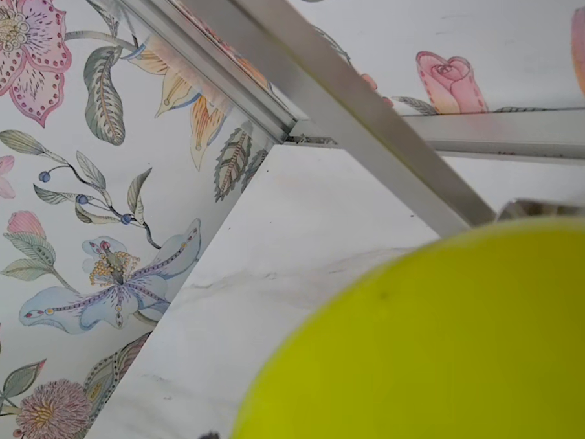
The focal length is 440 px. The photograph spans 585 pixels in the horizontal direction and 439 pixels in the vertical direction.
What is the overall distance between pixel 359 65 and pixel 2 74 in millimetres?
377

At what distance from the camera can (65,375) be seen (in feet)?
1.706

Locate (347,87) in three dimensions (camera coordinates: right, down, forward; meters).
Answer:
(0.013, -0.033, 0.118)

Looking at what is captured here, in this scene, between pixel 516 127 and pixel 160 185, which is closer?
pixel 516 127

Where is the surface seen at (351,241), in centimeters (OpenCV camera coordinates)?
(3.8, 1.4, 31.2)

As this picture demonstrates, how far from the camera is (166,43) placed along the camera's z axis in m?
0.502

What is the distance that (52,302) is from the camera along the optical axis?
0.499 m

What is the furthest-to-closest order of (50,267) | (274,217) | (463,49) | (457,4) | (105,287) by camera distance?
(105,287), (50,267), (274,217), (463,49), (457,4)

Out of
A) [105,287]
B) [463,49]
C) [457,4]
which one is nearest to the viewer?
[457,4]

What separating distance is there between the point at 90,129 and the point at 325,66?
44.9 cm

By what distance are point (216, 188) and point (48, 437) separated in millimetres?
370

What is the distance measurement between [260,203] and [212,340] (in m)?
0.145

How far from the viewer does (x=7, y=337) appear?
48.3 centimetres

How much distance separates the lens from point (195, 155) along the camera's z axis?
0.543m

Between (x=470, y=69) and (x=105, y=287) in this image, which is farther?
(x=105, y=287)

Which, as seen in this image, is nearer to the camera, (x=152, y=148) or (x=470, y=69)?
(x=470, y=69)

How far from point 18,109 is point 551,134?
490 millimetres

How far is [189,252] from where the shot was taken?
0.564 meters

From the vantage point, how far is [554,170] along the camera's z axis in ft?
0.752

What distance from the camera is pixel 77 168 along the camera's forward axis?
48.4 cm

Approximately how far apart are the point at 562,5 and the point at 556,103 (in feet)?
0.219

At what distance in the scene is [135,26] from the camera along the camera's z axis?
0.484 m

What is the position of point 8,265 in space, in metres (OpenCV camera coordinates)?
(-0.336, 0.051, 0.470)
